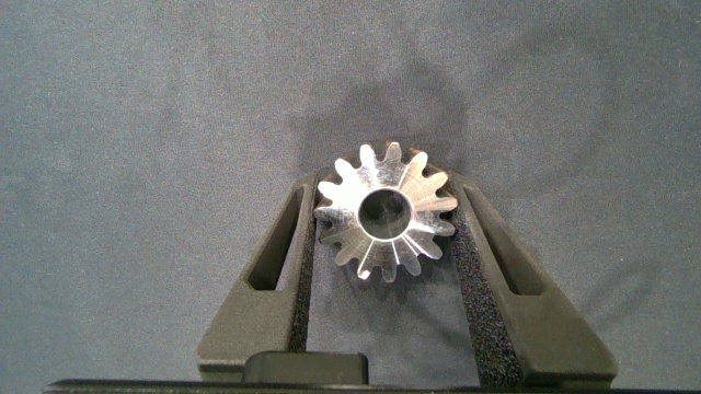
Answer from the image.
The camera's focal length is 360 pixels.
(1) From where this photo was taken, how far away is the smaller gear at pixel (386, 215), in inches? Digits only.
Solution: 4.4
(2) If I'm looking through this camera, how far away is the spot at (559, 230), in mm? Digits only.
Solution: 128
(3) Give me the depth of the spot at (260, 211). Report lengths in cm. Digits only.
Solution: 13.3
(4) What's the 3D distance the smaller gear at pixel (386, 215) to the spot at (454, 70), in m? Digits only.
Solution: 0.054
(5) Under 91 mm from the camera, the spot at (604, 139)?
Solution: no
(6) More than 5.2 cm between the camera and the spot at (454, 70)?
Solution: yes
